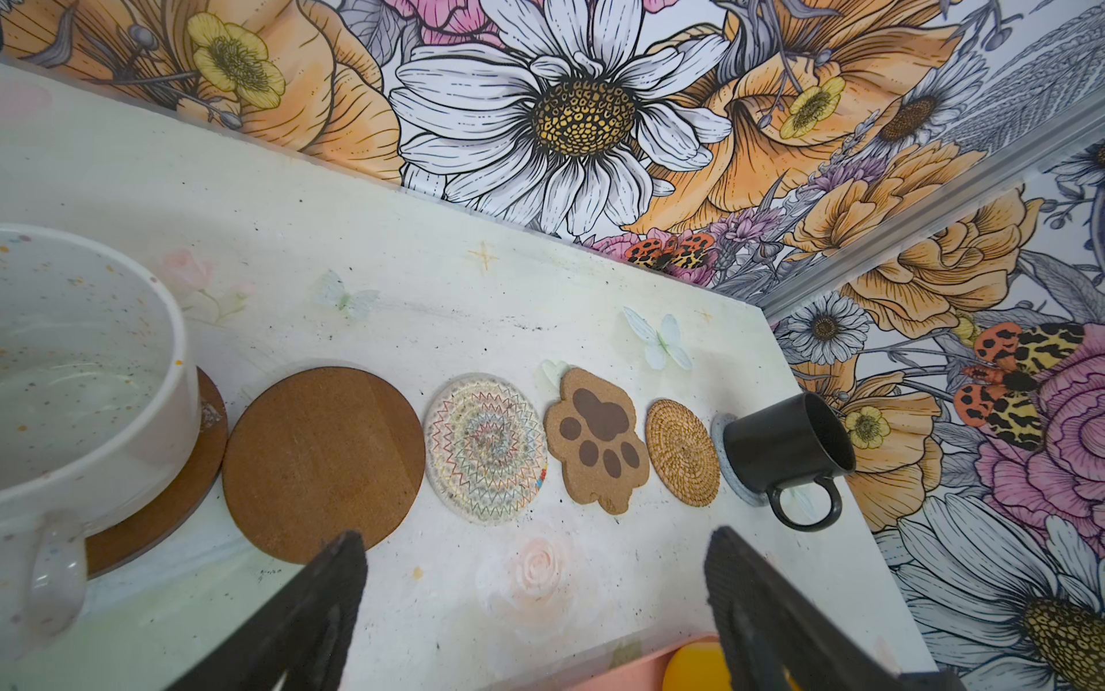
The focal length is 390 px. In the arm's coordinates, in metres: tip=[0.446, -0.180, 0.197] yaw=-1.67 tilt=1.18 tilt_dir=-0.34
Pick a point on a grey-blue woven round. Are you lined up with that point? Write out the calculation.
Grey-blue woven round: pixel (741, 490)
Going straight down, the gripper lands at: (367, 610)
Gap right in the picture ≈ 0.378 m
Gap up in the picture ≈ 0.116 m
Picture right, in the arm's axes = (cos(yaw), sin(yaw)) = (cos(-1.67), sin(-1.67)) = (-0.099, -0.995)
Picture up, in the arm's axes = (-sin(yaw), cos(yaw)) = (0.995, -0.099)
Move = gap right · picture right + gap up · picture up = 0.378 · (-0.099, -0.995) + 0.116 · (0.995, -0.099) = (0.078, -0.388) m
Target = tip + move = (0.446, -0.180) + (0.078, -0.388) = (0.524, -0.568) m
Distance to move = √(0.078² + (-0.388)²) = 0.396 m
Lined up (within 0.02 m)? 0.396 ≥ 0.02, so no
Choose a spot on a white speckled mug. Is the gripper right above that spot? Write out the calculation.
White speckled mug: pixel (90, 359)
Going straight down, the gripper lands at: (367, 610)
Gap right in the picture ≈ -0.159 m
Gap up in the picture ≈ 0.090 m
Picture right, in the arm's axes = (cos(yaw), sin(yaw)) = (cos(-1.67), sin(-1.67)) = (-0.099, -0.995)
Picture up, in the arm's axes = (-sin(yaw), cos(yaw)) = (0.995, -0.099)
Move = gap right · picture right + gap up · picture up = -0.159 · (-0.099, -0.995) + 0.090 · (0.995, -0.099) = (0.105, 0.149) m
Target = tip + move = (0.446, -0.180) + (0.105, 0.149) = (0.551, -0.031) m
Distance to move = √(0.105² + 0.149²) = 0.182 m
Lined up (within 0.02 m)? 0.182 ≥ 0.02, so no
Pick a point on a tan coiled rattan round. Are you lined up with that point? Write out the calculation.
Tan coiled rattan round: pixel (681, 451)
Going straight down, the gripper lands at: (367, 610)
Gap right in the picture ≈ 0.287 m
Gap up in the picture ≈ 0.141 m
Picture right, in the arm's axes = (cos(yaw), sin(yaw)) = (cos(-1.67), sin(-1.67)) = (-0.099, -0.995)
Picture up, in the arm's axes = (-sin(yaw), cos(yaw)) = (0.995, -0.099)
Move = gap right · picture right + gap up · picture up = 0.287 · (-0.099, -0.995) + 0.141 · (0.995, -0.099) = (0.112, -0.300) m
Target = tip + move = (0.446, -0.180) + (0.112, -0.300) = (0.558, -0.480) m
Distance to move = √(0.112² + (-0.300)²) = 0.320 m
Lined up (within 0.02 m)? 0.320 ≥ 0.02, so no
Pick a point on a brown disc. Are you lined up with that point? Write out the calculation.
Brown disc: pixel (179, 502)
Going straight down, the gripper lands at: (367, 610)
Gap right in the picture ≈ -0.101 m
Gap up in the picture ≈ 0.038 m
Picture right, in the arm's axes = (cos(yaw), sin(yaw)) = (cos(-1.67), sin(-1.67)) = (-0.099, -0.995)
Picture up, in the arm's axes = (-sin(yaw), cos(yaw)) = (0.995, -0.099)
Move = gap right · picture right + gap up · picture up = -0.101 · (-0.099, -0.995) + 0.038 · (0.995, -0.099) = (0.048, 0.097) m
Target = tip + move = (0.446, -0.180) + (0.048, 0.097) = (0.494, -0.083) m
Distance to move = √(0.048² + 0.097²) = 0.108 m
Lined up (within 0.02 m)? 0.108 ≥ 0.02, so no
